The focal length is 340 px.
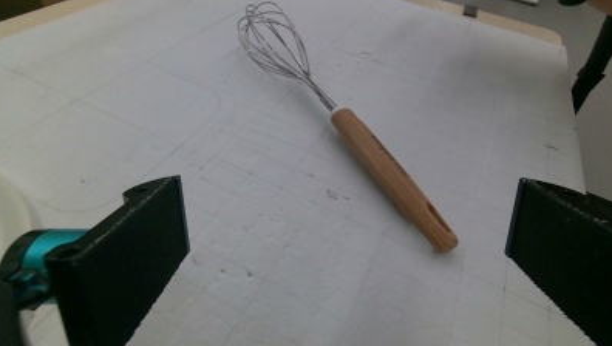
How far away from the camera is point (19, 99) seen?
25.8cm

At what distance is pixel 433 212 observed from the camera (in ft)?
0.66

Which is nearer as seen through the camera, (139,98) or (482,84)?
(139,98)

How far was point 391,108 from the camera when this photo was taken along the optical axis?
0.29 meters

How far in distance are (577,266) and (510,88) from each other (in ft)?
1.09

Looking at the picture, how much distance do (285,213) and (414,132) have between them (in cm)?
13.7

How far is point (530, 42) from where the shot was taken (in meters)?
0.43

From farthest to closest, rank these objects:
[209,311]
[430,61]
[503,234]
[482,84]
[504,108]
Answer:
[430,61] → [482,84] → [504,108] → [503,234] → [209,311]

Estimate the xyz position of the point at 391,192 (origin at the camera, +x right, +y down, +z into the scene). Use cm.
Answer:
(5.4, 1.2, 20.9)

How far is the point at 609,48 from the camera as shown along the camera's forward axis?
35.9 centimetres

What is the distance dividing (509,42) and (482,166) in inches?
10.54

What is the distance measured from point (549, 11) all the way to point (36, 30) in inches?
133.09

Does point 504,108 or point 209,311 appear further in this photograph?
point 504,108

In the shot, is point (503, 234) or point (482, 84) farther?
point (482, 84)

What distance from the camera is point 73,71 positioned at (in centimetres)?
28.9

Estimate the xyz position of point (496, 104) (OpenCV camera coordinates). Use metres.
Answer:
(0.184, -0.066, 0.318)

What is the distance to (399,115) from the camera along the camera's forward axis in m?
0.29

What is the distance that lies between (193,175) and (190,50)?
0.17 meters

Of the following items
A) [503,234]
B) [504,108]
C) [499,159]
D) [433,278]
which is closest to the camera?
[433,278]

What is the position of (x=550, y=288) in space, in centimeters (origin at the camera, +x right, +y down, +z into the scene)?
(5.6, 2.6, 7.4)

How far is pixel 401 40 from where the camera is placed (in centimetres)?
39.1

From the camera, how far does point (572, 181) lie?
0.824 feet

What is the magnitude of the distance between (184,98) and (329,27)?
20.8 cm
